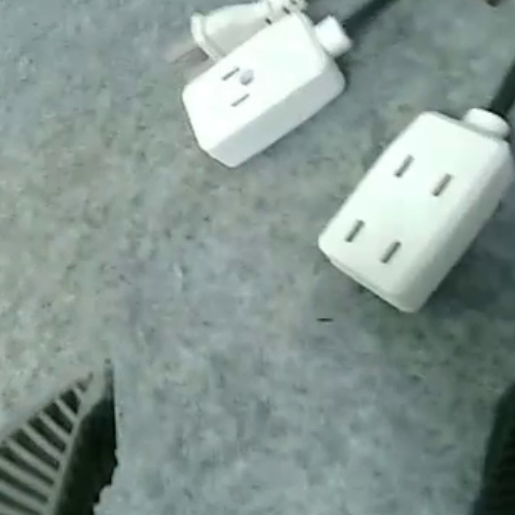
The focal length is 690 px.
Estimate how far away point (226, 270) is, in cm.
22.8
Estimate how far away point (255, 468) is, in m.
0.202
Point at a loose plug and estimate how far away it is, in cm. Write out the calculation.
Location: (230, 26)
Edges: (223, 6), (244, 41)
Span in pixels = √((244 - 223)² + (41 - 6)²) = 41 px
Physical span ≈ 1.5 cm
Depth = focal length × physical span / span in pixels = 690 × 1.5 / 41 = 25.2 cm
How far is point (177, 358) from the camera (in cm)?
23.0
